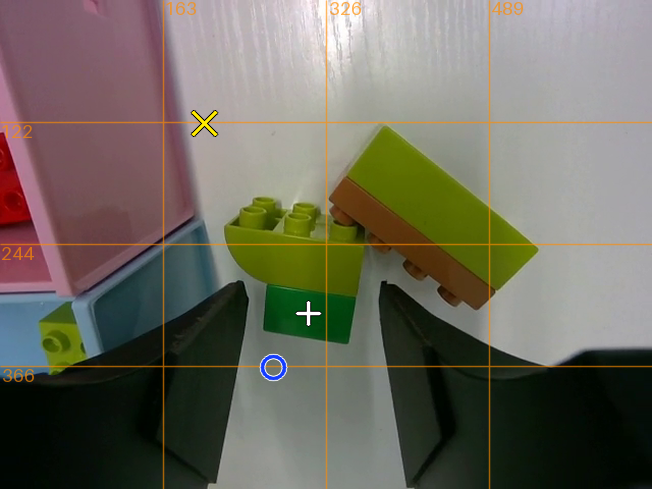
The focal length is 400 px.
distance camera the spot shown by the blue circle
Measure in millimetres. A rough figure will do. Depth: 186 millimeters.
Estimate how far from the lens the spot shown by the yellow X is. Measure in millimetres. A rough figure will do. It's roughly 153 millimeters from the lens.
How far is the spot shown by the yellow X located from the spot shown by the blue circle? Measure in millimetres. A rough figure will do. Around 111 millimeters.
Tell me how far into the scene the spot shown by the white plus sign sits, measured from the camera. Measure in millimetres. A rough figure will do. Estimated at 141 millimeters.
